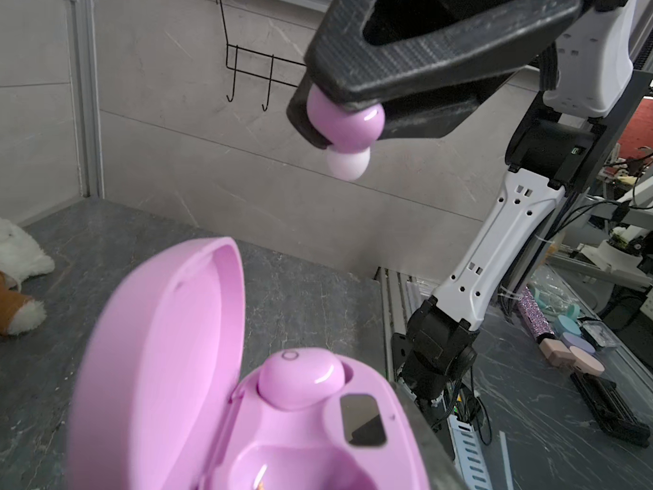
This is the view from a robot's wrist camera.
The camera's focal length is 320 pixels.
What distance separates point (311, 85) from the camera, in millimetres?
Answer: About 84 mm from the camera.
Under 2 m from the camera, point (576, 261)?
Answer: yes
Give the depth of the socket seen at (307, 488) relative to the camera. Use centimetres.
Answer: Estimated at 6.1 cm.
